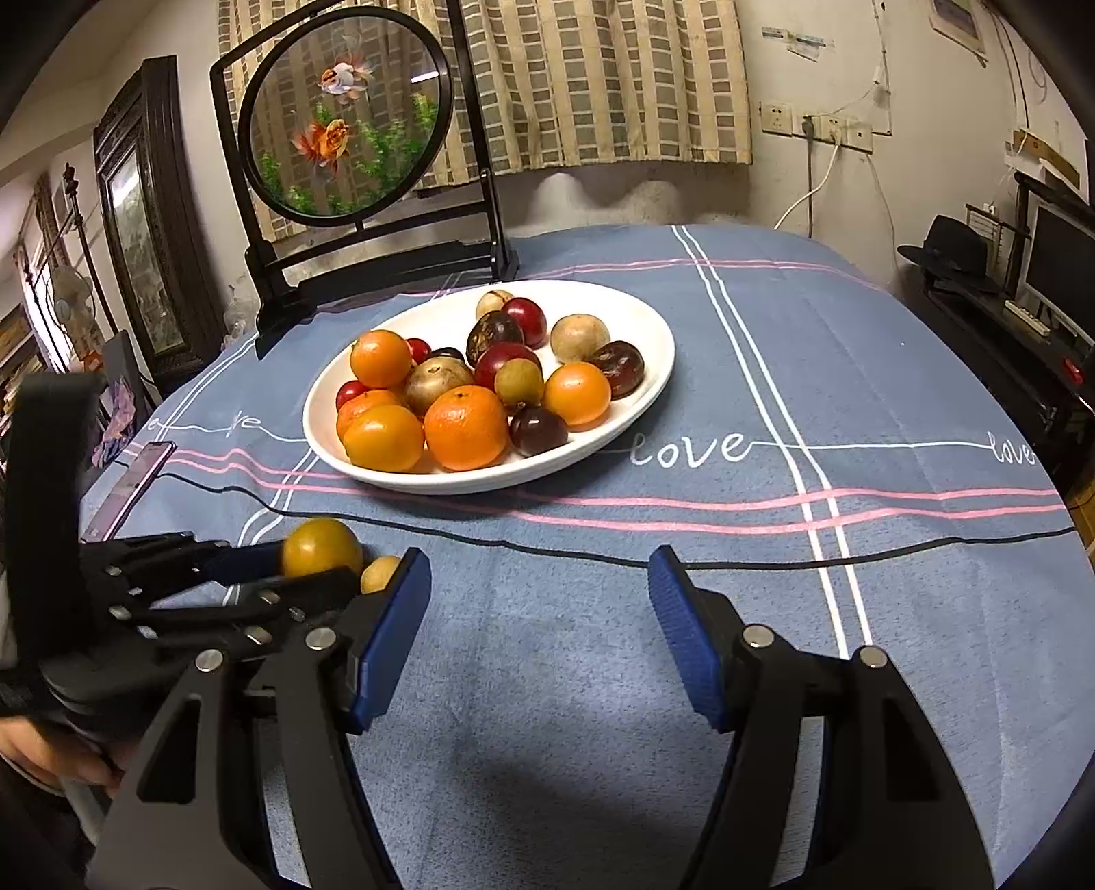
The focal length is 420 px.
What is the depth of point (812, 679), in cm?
6.3
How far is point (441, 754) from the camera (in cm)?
11.9
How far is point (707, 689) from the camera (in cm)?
6.9
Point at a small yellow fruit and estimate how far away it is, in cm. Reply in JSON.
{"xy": [321, 545], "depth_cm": 16.4}
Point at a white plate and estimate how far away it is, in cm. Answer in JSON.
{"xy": [443, 322], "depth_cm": 36.0}
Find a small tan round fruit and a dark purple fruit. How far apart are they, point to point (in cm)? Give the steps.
Small tan round fruit: pixel (580, 335), depth ≈ 27.6 cm
Dark purple fruit: pixel (538, 430), depth ≈ 20.5 cm
Difference in the image plane ≈ 7.3 cm
Depth difference = 27.6 - 20.5 = 7.1 cm
Total distance = √(difference in the image plane² + depth difference²) = √(7.3² + 7.1²) = 10.2 cm
